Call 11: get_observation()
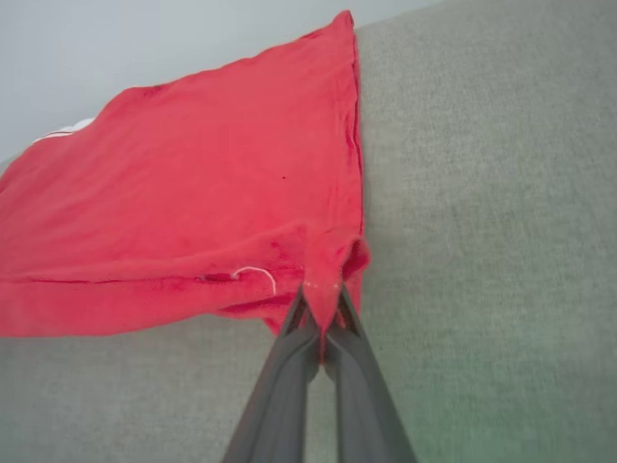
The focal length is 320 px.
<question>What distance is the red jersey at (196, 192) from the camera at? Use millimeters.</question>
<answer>226</answer>
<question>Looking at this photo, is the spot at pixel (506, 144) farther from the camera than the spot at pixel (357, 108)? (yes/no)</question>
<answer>no</answer>
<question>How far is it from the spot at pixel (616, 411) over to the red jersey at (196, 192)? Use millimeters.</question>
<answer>244</answer>
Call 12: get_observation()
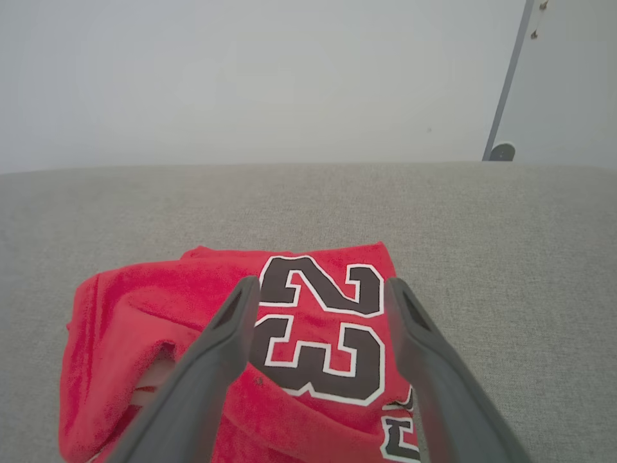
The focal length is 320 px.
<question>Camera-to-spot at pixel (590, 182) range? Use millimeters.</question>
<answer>335</answer>
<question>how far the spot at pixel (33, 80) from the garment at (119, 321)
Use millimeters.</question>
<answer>667</answer>
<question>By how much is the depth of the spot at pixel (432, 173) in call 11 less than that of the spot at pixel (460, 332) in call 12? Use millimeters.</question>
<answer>38</answer>
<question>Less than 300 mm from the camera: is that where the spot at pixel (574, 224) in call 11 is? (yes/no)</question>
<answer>yes</answer>
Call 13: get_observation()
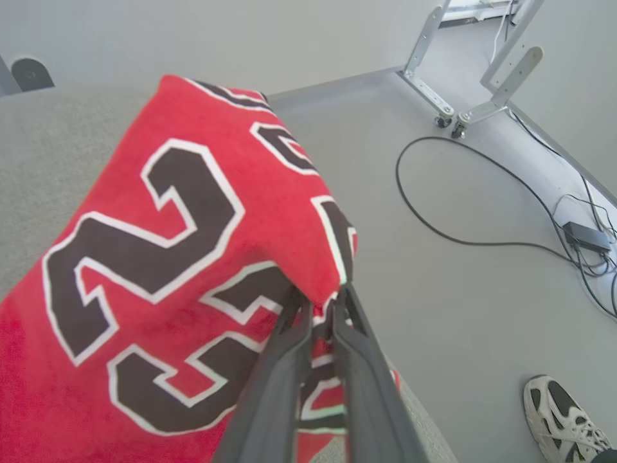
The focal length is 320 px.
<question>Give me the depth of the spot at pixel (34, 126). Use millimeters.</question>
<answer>272</answer>
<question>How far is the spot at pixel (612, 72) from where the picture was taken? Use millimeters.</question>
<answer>595</answer>
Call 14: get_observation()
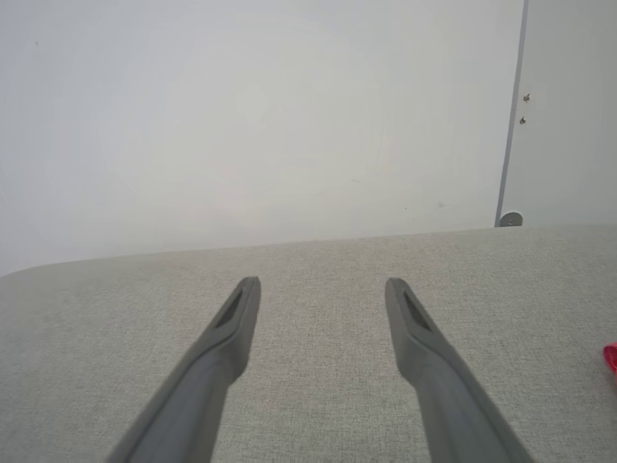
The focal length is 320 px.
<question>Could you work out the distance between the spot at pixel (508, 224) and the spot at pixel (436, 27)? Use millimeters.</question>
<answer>383</answer>
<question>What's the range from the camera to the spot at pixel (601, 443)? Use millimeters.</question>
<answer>172</answer>
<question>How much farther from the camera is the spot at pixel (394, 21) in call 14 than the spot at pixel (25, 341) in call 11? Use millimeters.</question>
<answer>230</answer>
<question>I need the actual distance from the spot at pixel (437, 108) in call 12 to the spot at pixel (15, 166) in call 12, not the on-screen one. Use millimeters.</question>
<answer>956</answer>
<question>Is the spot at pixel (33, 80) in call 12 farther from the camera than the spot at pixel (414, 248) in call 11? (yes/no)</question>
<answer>yes</answer>
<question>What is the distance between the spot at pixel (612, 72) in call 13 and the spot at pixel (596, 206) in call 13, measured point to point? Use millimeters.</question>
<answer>366</answer>
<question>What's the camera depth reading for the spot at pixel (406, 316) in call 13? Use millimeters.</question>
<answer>568</answer>
